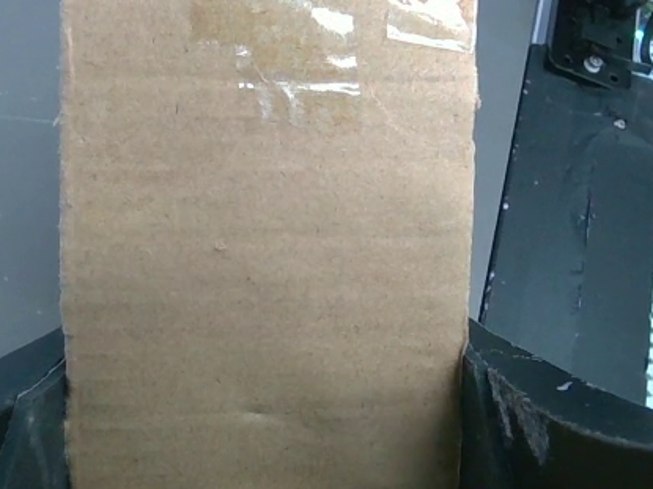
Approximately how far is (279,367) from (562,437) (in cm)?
3.8

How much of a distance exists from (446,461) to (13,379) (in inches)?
2.57

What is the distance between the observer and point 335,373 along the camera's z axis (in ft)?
0.30

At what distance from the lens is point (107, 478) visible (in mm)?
87

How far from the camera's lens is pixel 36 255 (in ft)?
1.12

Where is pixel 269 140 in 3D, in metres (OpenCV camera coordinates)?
(-0.008, -0.014, 0.085)

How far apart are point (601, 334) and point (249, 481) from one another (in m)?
0.39

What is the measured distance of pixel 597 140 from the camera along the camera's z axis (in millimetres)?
479

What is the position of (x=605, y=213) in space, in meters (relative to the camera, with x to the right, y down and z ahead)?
(0.198, -0.023, 0.459)

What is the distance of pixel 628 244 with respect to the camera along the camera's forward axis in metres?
0.46

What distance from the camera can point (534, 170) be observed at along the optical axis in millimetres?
457

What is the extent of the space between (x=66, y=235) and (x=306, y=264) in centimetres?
3.3

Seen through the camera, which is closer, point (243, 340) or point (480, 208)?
point (243, 340)

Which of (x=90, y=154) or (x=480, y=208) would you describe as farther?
(x=480, y=208)

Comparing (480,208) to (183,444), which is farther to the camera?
(480,208)

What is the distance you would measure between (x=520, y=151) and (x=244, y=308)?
410 millimetres

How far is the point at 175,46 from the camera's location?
8.1 centimetres

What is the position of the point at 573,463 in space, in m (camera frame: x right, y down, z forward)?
(0.025, 0.022, 0.065)

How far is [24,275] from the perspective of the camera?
0.34m

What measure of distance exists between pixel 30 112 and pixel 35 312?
5.04 inches

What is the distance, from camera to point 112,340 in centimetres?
8.4
